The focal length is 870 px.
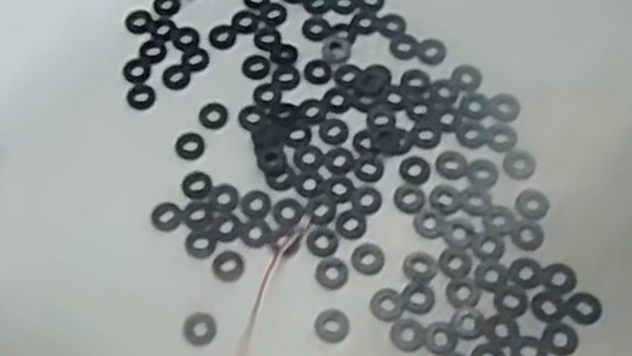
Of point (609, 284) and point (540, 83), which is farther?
point (540, 83)

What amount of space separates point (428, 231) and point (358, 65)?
6.9 cm

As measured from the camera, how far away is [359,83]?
0.314m

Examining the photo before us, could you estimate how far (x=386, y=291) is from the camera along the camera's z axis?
280mm

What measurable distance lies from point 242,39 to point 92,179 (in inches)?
3.06

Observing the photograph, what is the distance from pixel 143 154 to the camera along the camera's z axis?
0.996 ft

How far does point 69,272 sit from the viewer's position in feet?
0.923

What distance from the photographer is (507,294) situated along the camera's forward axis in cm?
27.9

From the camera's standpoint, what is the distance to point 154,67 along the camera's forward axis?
0.321 metres

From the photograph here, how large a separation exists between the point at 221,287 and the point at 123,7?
123 mm

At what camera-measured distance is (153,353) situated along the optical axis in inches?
10.71

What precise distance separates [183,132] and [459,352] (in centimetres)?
12.1

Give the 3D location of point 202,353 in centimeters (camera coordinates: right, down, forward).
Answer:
(-3.6, 5.5, 27.3)

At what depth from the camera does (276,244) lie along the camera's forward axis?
288mm

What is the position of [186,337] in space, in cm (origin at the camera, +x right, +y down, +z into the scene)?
(-4.1, 5.1, 27.5)

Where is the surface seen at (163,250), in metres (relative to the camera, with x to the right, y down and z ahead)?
(-0.051, 0.024, 0.288)

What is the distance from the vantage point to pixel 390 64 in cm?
31.8

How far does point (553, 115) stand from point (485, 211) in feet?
0.145

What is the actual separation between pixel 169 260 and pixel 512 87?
13.5 centimetres

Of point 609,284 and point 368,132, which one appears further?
point 368,132

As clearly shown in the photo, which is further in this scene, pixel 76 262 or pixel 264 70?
pixel 264 70
